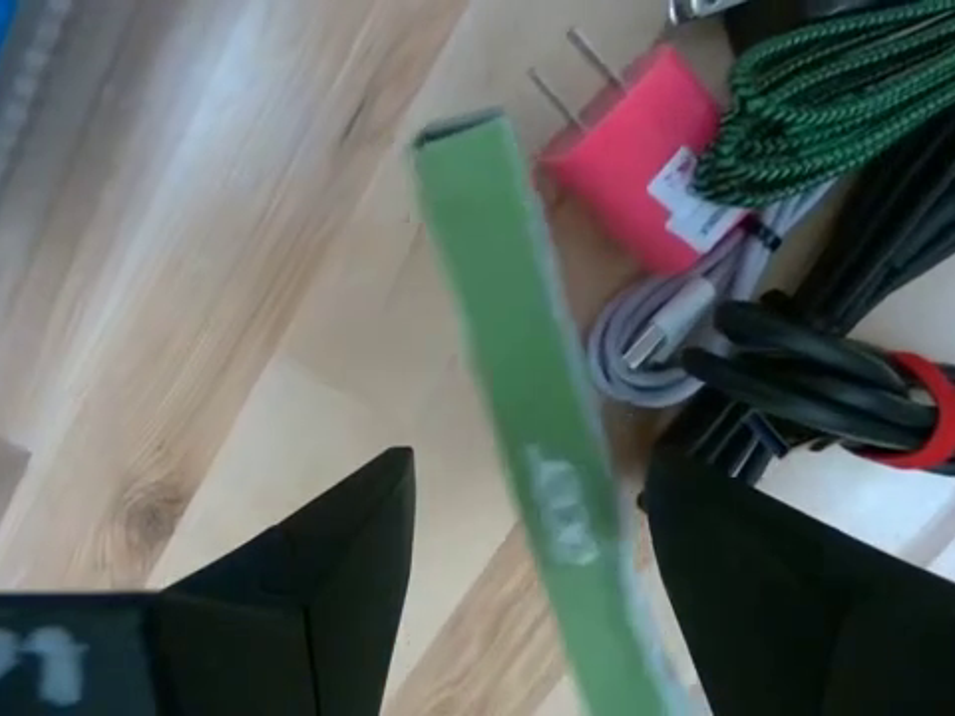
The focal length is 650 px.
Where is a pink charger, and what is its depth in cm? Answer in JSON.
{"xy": [625, 152], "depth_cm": 13.7}
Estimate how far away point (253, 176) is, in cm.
16.2
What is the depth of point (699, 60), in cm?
16.3
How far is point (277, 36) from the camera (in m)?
0.153
